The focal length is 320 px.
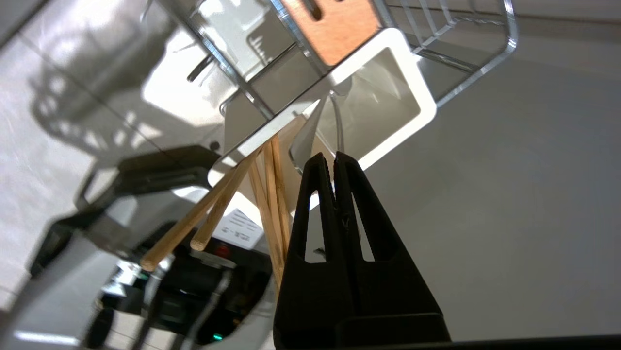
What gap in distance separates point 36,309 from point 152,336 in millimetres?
230

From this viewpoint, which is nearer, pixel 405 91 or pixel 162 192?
pixel 405 91

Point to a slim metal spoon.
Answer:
[308,133]

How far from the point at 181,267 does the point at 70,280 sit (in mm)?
201

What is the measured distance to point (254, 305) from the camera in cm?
77.5

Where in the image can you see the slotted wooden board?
(335, 26)

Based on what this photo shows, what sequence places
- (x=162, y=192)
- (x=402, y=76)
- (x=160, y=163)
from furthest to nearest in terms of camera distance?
(x=160, y=163)
(x=162, y=192)
(x=402, y=76)

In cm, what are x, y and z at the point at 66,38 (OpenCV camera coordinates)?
(-49.1, -28.4, 63.2)

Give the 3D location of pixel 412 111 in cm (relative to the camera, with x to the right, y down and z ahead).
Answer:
(7.5, -5.0, 23.0)

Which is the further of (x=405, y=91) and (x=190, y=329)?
(x=190, y=329)

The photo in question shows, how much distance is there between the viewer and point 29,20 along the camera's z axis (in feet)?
2.002

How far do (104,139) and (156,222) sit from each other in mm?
293

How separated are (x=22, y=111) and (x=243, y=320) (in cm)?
67.9

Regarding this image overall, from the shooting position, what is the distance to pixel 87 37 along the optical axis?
63.7 centimetres

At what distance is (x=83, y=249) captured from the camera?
1.932ft

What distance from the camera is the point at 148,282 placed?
2.306 ft

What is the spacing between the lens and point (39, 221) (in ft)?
2.575

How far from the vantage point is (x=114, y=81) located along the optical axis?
26.85 inches

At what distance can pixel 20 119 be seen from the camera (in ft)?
2.221
